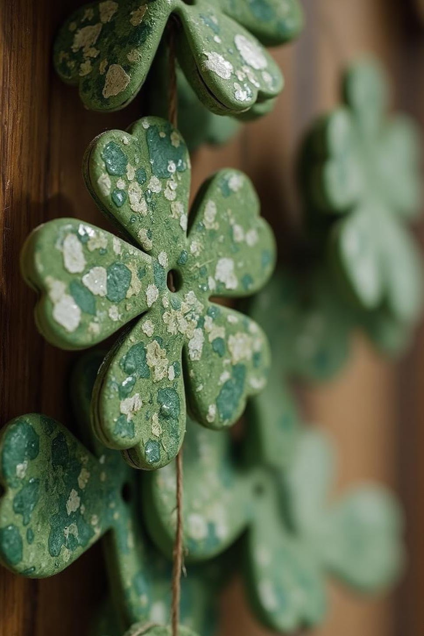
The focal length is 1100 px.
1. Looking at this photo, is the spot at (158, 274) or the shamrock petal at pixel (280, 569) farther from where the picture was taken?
The shamrock petal at pixel (280, 569)
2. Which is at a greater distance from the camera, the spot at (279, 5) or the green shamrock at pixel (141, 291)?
The spot at (279, 5)
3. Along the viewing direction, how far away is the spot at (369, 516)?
31.3 centimeters
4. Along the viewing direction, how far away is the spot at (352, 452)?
35.3 centimeters
